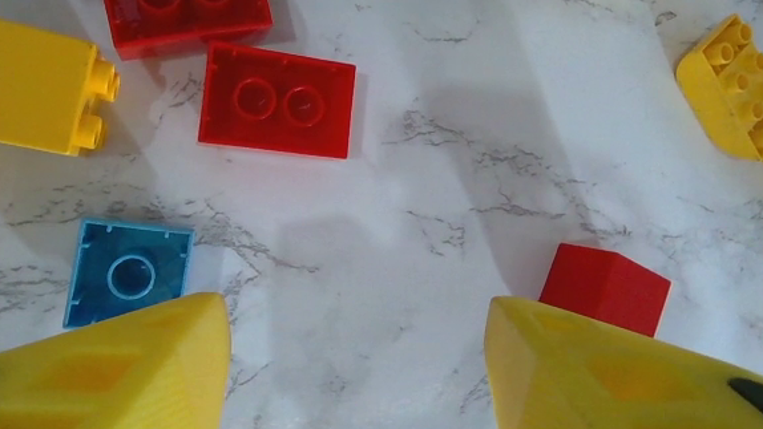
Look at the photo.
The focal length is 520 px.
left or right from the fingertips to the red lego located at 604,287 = Right.
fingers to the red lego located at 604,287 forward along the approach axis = 80 mm.
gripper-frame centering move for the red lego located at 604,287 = 93 mm right, 66 mm down.
